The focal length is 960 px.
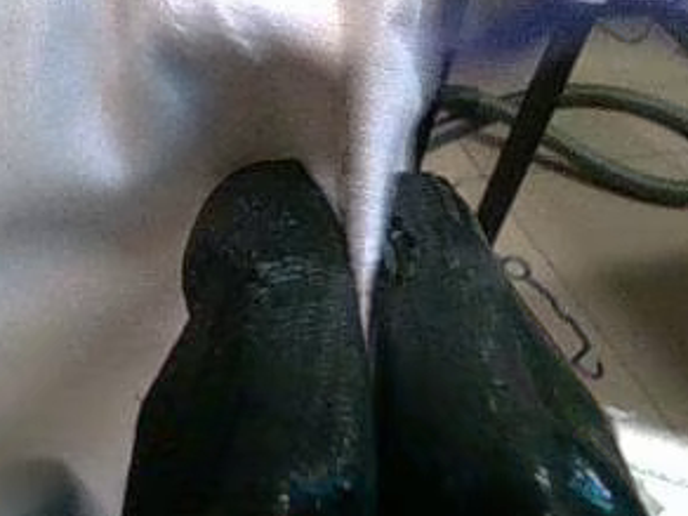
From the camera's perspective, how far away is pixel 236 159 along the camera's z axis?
9.0cm

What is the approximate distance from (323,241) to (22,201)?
41mm

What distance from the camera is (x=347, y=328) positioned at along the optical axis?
0.066m

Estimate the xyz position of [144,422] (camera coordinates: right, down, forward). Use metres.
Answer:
(-0.013, 0.011, 0.065)

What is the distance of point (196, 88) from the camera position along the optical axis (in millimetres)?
87

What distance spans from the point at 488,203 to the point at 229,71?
0.914 meters

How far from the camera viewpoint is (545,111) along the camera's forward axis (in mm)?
903

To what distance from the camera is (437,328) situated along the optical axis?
0.068m

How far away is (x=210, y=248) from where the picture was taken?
7.2cm

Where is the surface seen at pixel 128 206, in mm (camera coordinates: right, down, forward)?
(-22, -5, 96)

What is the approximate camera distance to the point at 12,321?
10.7cm

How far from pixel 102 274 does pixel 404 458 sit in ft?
0.160

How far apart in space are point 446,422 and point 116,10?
0.050 meters

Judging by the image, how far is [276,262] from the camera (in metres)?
0.069

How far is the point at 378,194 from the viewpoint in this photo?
77 millimetres

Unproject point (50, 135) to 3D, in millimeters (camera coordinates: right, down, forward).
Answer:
(-29, -12, 93)
